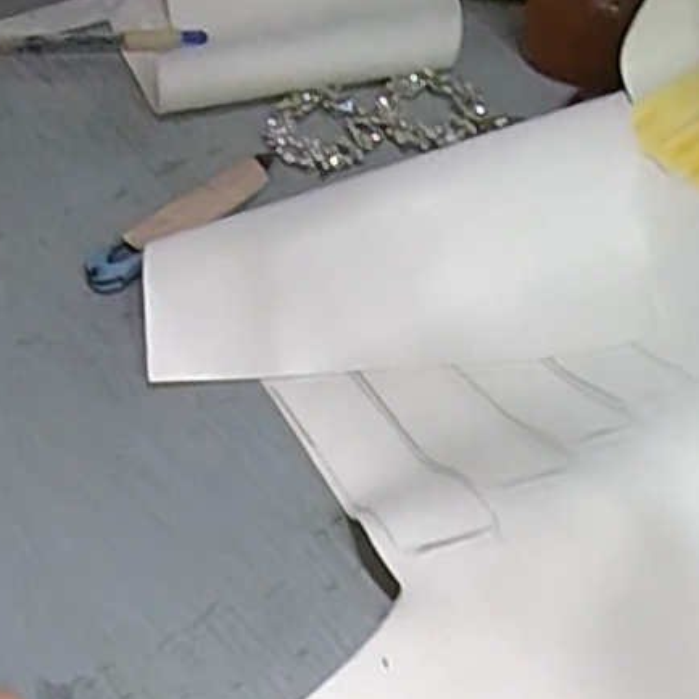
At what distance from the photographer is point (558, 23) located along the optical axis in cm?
47.2

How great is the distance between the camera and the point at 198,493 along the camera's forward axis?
0.370m

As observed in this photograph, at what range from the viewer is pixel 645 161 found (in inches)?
16.62

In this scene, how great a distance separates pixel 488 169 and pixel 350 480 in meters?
0.146

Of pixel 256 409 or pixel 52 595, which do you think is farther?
pixel 256 409

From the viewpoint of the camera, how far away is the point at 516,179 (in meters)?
0.417

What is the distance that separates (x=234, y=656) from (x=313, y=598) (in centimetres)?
3.3

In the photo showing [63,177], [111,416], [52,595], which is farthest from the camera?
[63,177]

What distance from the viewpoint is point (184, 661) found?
13.08 inches

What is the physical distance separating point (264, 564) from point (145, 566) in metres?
0.042

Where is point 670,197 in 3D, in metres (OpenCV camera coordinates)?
(0.132, -0.062, 0.414)

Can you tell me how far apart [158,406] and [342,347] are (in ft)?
0.246

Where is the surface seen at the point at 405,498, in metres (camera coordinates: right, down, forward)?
(0.019, 0.052, 0.348)

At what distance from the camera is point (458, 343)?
1.294ft

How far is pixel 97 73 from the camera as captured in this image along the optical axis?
1.644 ft

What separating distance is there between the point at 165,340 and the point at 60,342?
0.046 m

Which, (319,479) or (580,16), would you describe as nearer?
(319,479)

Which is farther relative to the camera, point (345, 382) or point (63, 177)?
point (63, 177)

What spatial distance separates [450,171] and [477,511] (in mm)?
155

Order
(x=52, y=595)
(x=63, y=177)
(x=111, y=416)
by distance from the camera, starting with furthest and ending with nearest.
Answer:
(x=63, y=177) → (x=111, y=416) → (x=52, y=595)

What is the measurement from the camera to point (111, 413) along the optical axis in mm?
386

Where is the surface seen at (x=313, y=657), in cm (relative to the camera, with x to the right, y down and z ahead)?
(-1.2, 10.3, 33.0)

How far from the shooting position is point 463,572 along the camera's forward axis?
322 millimetres
